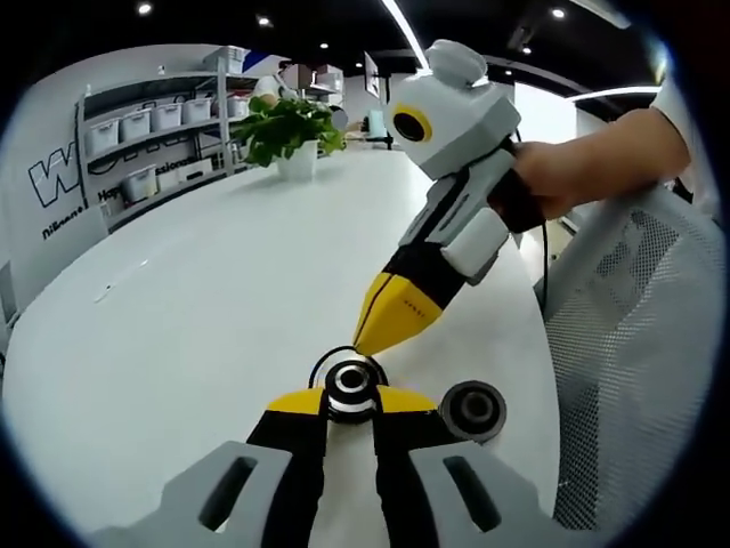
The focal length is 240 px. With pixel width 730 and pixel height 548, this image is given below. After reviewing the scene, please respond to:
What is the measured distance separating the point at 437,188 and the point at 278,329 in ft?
0.545

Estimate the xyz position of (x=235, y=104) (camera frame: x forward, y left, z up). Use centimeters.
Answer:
(173.9, 130.0, 181.1)

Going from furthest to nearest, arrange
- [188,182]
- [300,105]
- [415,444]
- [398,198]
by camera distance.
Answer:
[188,182] → [300,105] → [398,198] → [415,444]

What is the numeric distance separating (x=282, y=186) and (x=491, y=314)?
657 mm

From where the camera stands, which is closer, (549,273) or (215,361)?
(215,361)

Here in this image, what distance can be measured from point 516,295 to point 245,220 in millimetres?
453

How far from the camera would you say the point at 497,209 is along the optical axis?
10.6cm

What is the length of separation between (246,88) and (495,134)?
3.454m

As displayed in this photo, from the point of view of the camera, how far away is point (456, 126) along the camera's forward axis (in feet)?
0.335

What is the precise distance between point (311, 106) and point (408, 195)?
454 mm

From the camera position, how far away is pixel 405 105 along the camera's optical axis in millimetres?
112

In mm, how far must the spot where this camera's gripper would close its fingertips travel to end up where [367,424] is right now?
28

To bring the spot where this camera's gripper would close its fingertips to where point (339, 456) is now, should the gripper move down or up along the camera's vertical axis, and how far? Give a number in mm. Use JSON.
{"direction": "down", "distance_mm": 39}

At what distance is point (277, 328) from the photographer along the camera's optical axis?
19.1cm

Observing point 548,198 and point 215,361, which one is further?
point 215,361

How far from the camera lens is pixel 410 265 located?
4.65 inches

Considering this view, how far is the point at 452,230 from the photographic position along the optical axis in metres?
0.105

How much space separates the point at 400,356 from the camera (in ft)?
0.549

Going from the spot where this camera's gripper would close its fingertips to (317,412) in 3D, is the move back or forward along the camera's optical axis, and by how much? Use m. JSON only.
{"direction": "back", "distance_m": 0.030}

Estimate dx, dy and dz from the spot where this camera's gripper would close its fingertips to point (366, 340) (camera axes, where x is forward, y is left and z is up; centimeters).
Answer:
(0.7, 0.1, 2.7)

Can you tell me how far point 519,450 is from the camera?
96 millimetres

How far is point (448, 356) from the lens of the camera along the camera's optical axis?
0.540 feet

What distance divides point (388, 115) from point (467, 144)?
0.055 m

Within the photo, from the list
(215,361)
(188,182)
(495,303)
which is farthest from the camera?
(188,182)

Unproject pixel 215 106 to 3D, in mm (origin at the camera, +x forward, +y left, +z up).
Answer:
(1692, 1548, 1830)

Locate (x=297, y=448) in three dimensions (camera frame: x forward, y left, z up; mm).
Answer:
(61, 20, -53)

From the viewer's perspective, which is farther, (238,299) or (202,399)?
(238,299)
